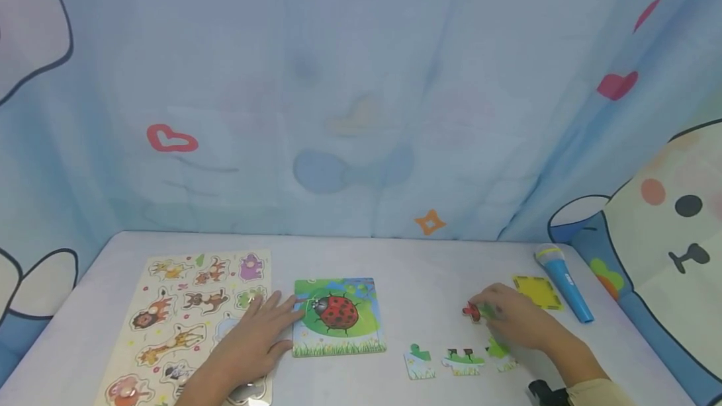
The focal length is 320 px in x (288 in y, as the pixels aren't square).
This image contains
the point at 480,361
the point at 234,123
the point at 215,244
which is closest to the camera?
the point at 234,123

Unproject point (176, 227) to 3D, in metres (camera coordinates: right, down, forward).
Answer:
(-0.375, 0.054, 0.658)

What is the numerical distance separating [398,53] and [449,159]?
230 mm

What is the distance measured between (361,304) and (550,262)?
1.372 feet

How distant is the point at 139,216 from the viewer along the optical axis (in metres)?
0.610

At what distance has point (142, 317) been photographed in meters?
0.519

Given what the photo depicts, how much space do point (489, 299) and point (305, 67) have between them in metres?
0.512

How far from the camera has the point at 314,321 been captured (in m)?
0.554

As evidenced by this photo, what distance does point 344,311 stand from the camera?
0.575 meters

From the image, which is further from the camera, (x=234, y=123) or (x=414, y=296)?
(x=414, y=296)

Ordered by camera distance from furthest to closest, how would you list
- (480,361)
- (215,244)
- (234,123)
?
(215,244)
(480,361)
(234,123)

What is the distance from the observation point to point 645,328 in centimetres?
61.2

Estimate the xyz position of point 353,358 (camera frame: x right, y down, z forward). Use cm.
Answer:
(-1.1, 26.9, 51.6)

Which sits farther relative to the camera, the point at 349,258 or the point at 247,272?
the point at 349,258

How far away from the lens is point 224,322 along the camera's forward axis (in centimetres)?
53.1

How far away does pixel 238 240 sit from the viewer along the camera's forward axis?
67.7 centimetres

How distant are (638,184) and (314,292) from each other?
2.161 feet

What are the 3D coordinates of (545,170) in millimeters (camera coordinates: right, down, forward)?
(346, -68, 613)

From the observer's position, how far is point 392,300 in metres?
0.603

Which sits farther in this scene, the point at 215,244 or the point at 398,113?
the point at 215,244

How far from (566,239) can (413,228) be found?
37.9 cm

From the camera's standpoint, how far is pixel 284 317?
53.0cm

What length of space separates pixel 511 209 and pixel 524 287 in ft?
0.577
